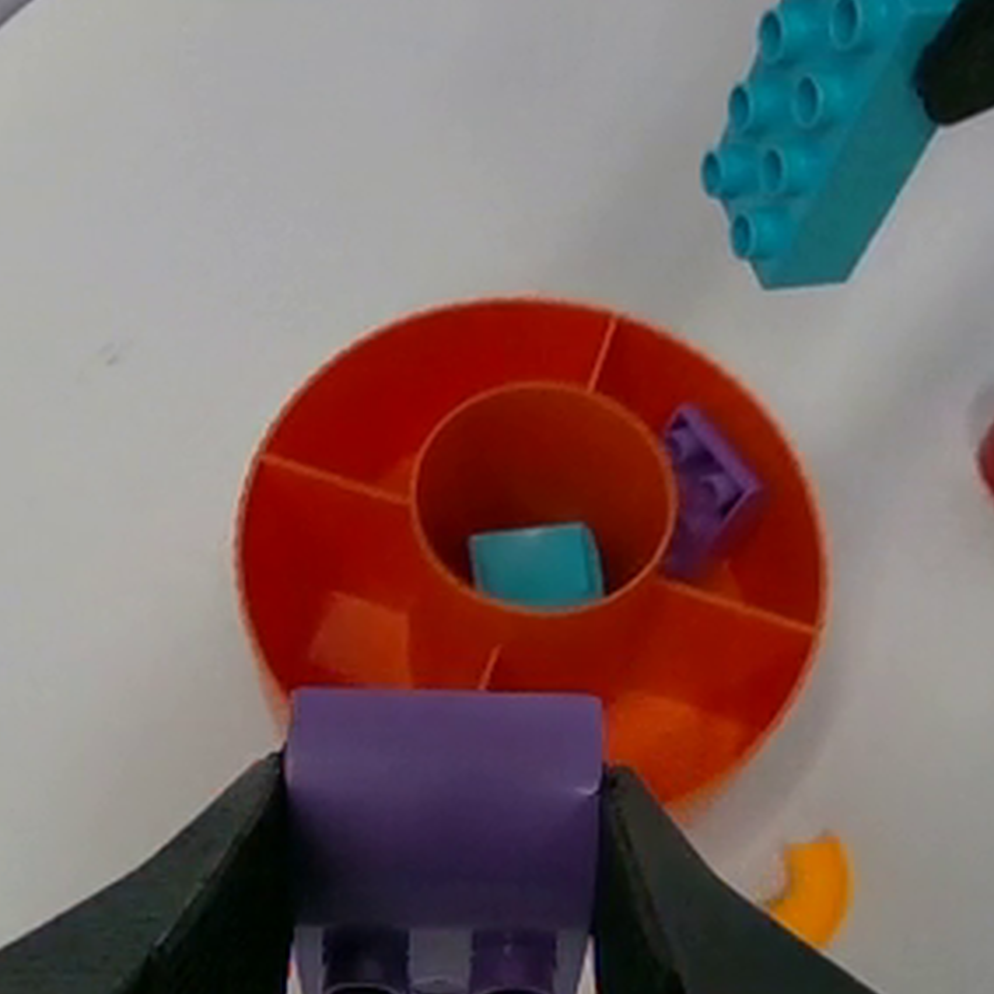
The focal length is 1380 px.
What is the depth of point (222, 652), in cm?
43.1
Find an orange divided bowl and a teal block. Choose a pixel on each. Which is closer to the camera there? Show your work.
Orange divided bowl: at (498, 411), depth ≈ 33.2 cm
Teal block: at (827, 131), depth ≈ 23.0 cm
Comparison: 23.0 < 33.2
Closer: teal block
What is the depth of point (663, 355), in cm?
36.8
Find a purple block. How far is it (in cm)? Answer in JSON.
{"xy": [446, 810], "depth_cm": 13.3}
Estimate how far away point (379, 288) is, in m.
0.49
